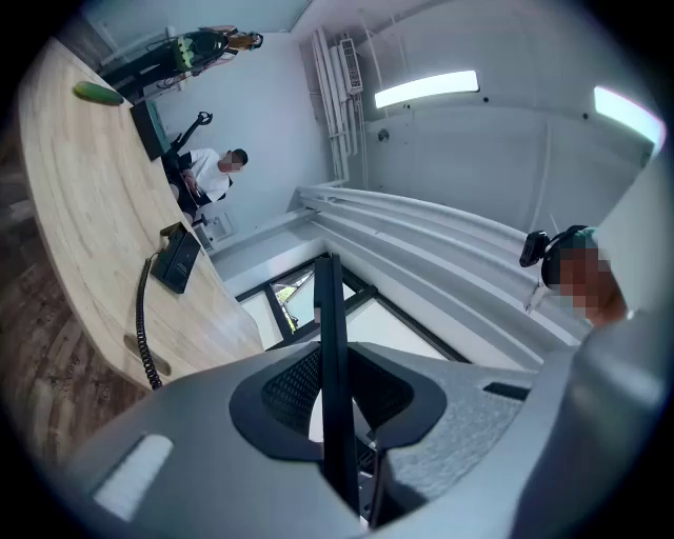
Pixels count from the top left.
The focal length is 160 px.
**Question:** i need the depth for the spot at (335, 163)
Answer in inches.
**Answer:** 95.8

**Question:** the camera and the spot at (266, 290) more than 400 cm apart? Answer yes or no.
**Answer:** no

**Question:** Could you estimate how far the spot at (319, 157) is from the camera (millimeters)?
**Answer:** 2474

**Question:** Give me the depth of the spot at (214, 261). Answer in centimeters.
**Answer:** 207.1

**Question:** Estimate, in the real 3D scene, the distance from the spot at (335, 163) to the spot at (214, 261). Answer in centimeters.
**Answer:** 251.6

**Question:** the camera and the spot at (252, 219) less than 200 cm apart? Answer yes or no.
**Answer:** no

